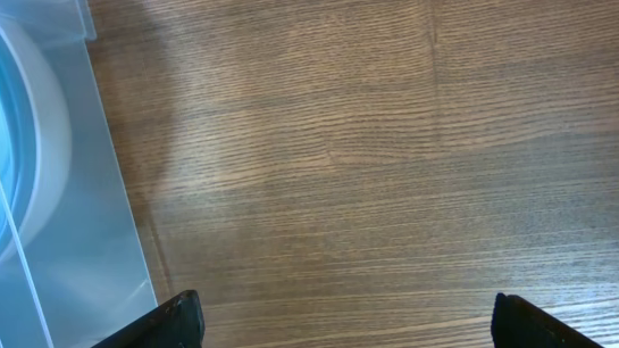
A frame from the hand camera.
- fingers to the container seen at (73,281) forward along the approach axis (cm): 13.8
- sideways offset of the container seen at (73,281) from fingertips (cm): left: 21.0
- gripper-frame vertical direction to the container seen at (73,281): down
